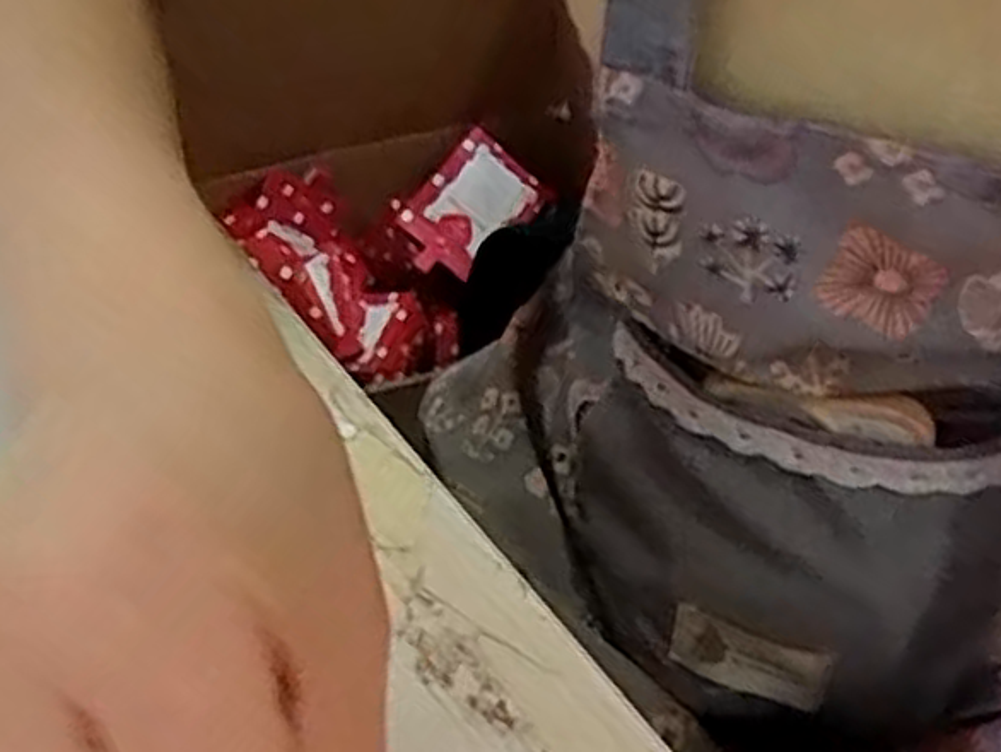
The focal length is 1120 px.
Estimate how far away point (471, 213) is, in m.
1.084
